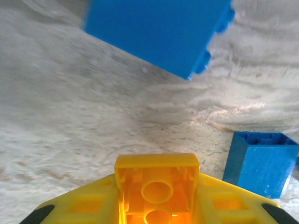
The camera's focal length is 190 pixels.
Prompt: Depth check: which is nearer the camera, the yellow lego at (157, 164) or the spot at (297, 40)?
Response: yellow lego at (157, 164)

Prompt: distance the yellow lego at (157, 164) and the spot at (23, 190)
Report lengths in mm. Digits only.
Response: 95

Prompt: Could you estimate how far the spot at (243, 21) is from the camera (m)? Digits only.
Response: 0.090

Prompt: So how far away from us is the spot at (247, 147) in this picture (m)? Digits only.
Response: 0.101

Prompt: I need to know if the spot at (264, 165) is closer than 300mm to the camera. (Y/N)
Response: Y

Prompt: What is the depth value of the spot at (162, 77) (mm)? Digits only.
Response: 97

